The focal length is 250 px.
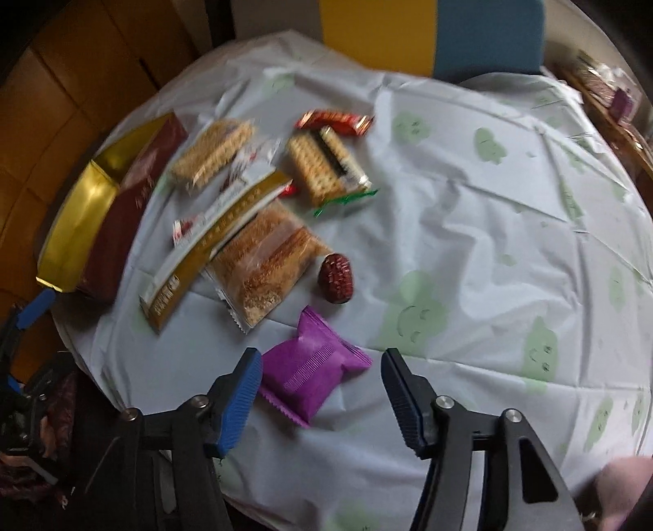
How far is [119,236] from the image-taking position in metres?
0.207

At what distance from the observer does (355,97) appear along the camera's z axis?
0.251m

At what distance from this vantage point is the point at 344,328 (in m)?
0.168

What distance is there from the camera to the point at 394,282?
175 mm

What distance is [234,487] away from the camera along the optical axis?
0.461 feet

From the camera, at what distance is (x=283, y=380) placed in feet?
0.440

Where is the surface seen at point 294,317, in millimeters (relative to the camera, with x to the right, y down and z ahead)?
(-18, 23, 177)

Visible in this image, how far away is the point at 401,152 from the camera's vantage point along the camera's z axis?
0.716ft

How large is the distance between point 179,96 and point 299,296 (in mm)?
572

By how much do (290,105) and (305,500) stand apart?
41.6cm

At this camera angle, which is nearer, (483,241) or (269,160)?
(483,241)

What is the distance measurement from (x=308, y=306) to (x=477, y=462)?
0.171 m

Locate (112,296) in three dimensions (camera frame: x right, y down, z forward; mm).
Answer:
(-226, 12, 204)

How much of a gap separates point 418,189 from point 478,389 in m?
0.171

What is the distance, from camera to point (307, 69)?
1.013 feet

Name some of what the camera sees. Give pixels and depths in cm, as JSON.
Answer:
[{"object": "red date", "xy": [336, 278], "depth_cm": 16.3}, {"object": "purple packet", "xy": [312, 374], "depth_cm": 13.4}, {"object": "white tablecloth", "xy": [469, 213], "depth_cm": 18.6}, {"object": "long gold-and-white bar", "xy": [216, 241], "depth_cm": 18.5}]

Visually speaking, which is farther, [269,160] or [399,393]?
[269,160]

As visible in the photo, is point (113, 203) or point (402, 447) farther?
point (113, 203)
